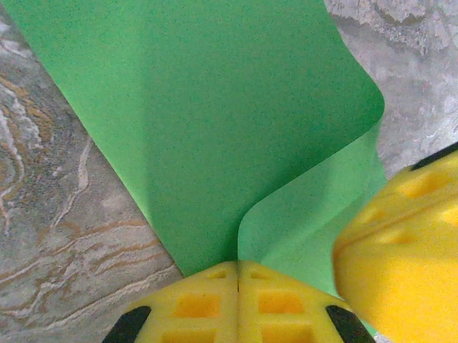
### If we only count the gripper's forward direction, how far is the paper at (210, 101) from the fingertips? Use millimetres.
approx. 19 mm

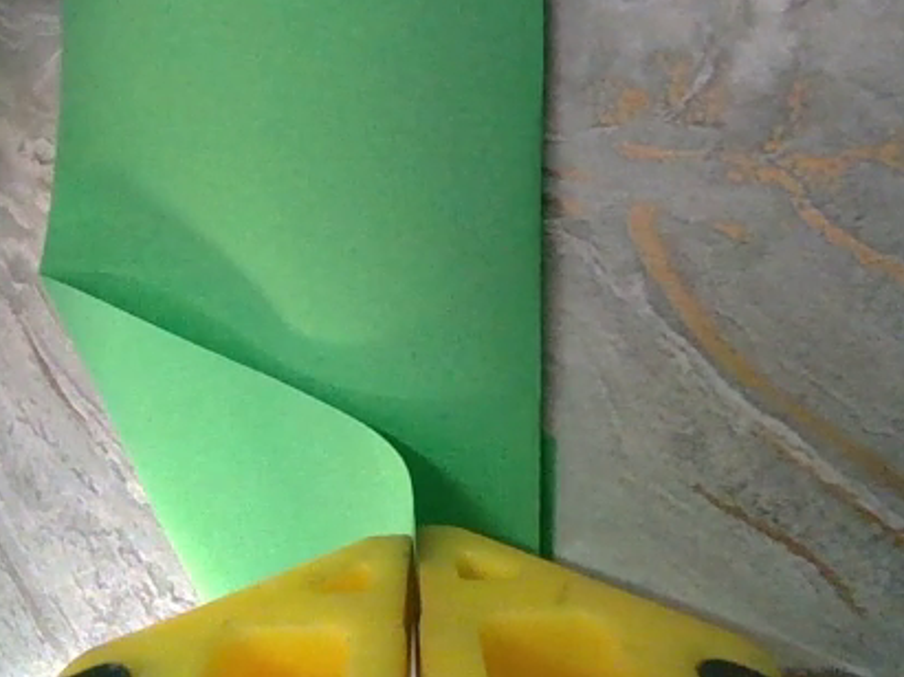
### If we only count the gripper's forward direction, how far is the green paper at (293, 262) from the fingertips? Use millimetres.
approx. 39 mm

